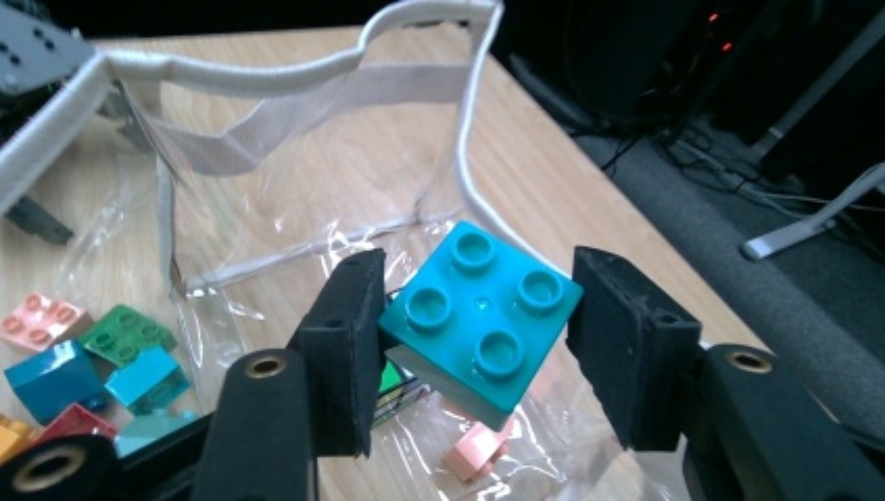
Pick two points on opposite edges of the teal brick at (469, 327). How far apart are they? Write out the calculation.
True size ≈ 3.2 cm
Opposite edges: (434, 385), (518, 250)
Size in the image = sqrt((518 - 434)^2 + (385 - 250)^2) = 159 px
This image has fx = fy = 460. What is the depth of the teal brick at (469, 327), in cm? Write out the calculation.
Depth = focal length * true size / size in the image = 460 * 3.2 / 159 = 9.3 cm
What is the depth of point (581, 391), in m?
0.337
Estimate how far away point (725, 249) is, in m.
1.489
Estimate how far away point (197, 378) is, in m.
0.281
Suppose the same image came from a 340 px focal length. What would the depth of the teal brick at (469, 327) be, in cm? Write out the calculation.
Depth = focal length * true size / size in the image = 340 * 3.2 / 159 = 6.8 cm
